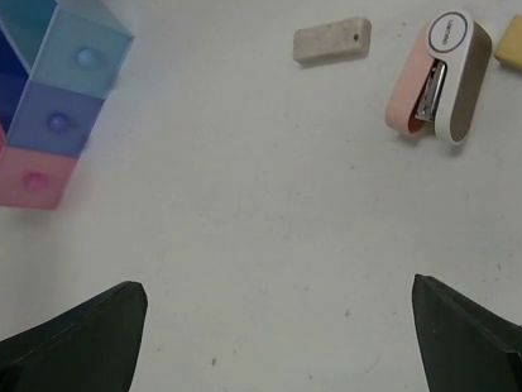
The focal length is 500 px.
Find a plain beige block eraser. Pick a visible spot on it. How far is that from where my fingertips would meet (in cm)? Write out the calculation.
Where the fingertips would meet: pixel (278, 289), depth: about 14.9 cm
Plain beige block eraser: pixel (331, 41), depth: about 31.4 cm
Ahead = object depth - fingertip depth = 31.4 - 14.9 = 16.5 cm
Right of the fingertips: about 2.8 cm
Down from the fingertips: about -13.5 cm
Straight-line distance = sqrt(ahead^2 + right^2 + down^2) = sqrt(16.5^2 + 2.8^2 + (-13.5)^2) = 21.5 cm
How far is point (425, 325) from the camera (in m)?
0.136
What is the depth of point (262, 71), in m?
0.367
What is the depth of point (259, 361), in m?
0.349
